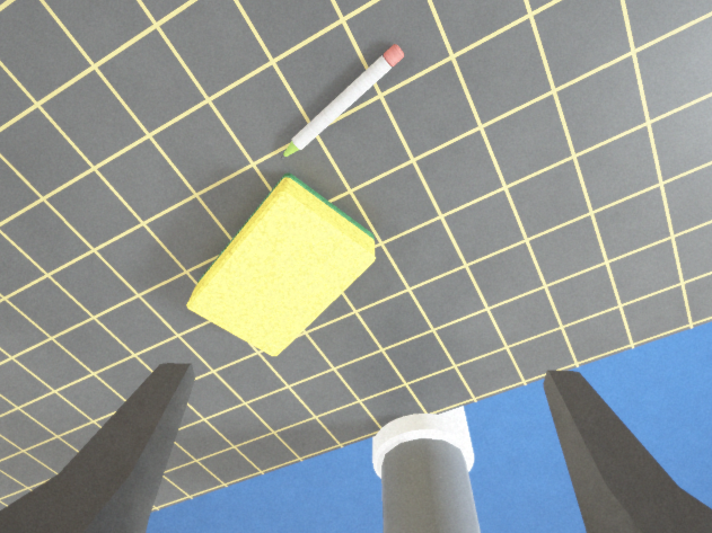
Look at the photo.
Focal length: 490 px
* **closest between the spot at (x=697, y=115) and the spot at (x=404, y=387):** the spot at (x=697, y=115)
* **the pen at (x=345, y=99)–the sponge at (x=283, y=267) distance:** 0.108 metres
* **camera-to-sponge at (x=283, y=267) distance:** 0.310 metres
* **the pen at (x=345, y=99) distance from lens:** 0.273 metres
* **the spot at (x=350, y=94) depth value:** 0.271 metres
